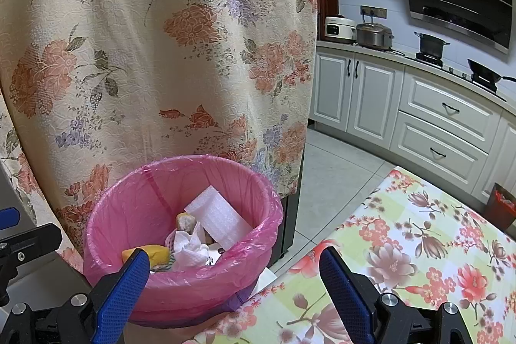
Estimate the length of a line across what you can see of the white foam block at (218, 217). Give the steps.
Actual span ≈ 5.0 cm
Edge pixels: (206, 230), (231, 206)
Span in pixels = √((231 − 206)² + (230 − 206)²) = 35 px
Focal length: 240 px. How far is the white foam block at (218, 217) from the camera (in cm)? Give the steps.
Depth = focal length × actual span ÷ span in pixels = 240 × 5.0 ÷ 35 = 34.3 cm
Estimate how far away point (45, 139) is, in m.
0.22
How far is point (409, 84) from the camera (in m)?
1.09
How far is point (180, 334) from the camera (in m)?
0.23
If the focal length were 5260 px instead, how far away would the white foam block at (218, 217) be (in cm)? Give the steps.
Depth = focal length × actual span ÷ span in pixels = 5260 × 5.0 ÷ 35 = 751.4 cm
